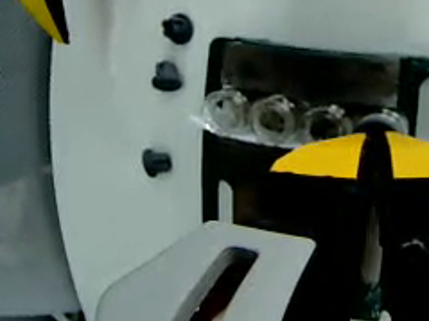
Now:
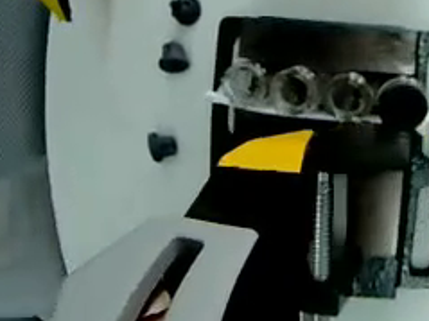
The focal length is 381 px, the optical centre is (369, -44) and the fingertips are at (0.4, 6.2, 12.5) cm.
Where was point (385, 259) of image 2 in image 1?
[372, 285]
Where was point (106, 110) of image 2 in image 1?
[105, 125]
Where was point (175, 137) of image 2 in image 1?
[170, 154]
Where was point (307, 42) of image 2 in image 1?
[292, 69]
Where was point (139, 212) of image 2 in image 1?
[136, 224]
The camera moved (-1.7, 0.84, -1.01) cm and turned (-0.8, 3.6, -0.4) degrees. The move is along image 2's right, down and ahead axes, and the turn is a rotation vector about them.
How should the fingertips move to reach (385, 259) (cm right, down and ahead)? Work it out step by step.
Match in image 1: (372, 285)
Lens distortion: too large to triangulate
Depth by eye ~ 14.9 cm
Right of the camera ~ 0.8 cm
Down from the camera ~ 15.4 cm
Offset = (right, down, depth) - fingertips = (0.8, 15.4, 14.9) - (0.4, 6.2, 12.5) = (0.4, 9.2, 2.4) cm
Between the fingers? no
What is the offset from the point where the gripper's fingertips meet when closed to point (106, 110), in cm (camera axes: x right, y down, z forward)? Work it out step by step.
Match in image 1: (105, 125)
Lens distortion: too large to triangulate
Depth by eye ~ 19.8 cm
Right of the camera ~ -17.8 cm
Down from the camera ~ 10.4 cm
Offset = (right, down, depth) - fingertips = (-17.8, 10.4, 19.8) - (0.4, 6.2, 12.5) = (-18.2, 4.2, 7.3) cm
Between the fingers? no
